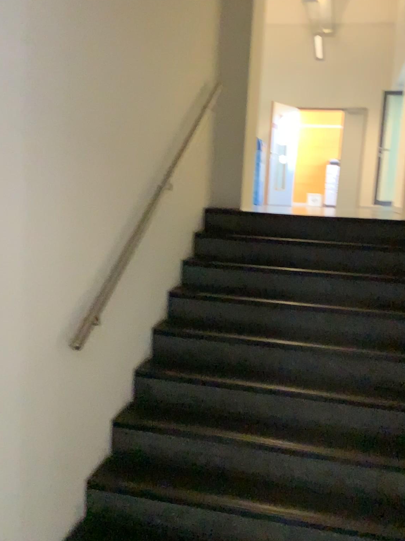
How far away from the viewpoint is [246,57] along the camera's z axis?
442cm

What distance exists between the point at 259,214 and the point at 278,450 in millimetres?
2029

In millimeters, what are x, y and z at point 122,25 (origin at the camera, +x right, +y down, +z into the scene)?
(-340, -1034, 2390)

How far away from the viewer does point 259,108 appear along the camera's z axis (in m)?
4.73

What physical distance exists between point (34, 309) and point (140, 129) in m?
1.18

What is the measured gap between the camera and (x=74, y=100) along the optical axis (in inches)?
80.4

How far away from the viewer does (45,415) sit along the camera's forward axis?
2.04 metres

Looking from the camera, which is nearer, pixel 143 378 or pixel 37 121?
pixel 37 121

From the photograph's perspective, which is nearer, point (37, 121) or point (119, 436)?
point (37, 121)

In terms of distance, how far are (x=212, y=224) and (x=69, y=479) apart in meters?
2.16

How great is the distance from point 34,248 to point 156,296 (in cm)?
141

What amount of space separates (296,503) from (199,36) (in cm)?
277

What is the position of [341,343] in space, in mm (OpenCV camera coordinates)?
(759, 400, 3060)

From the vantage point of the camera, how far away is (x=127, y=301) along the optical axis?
8.98 feet

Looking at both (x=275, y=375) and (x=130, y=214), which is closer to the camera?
(x=130, y=214)

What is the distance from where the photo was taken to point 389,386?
2.85 m

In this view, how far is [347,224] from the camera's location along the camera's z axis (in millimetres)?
4038

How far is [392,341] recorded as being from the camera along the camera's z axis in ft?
9.98

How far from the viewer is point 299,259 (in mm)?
3737

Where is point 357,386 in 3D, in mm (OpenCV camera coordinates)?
(794, 592, 2872)

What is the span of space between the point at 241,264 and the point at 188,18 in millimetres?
1543

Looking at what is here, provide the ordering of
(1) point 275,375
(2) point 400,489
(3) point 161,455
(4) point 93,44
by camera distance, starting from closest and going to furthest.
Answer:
(4) point 93,44, (2) point 400,489, (3) point 161,455, (1) point 275,375

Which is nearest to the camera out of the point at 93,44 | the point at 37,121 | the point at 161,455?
the point at 37,121
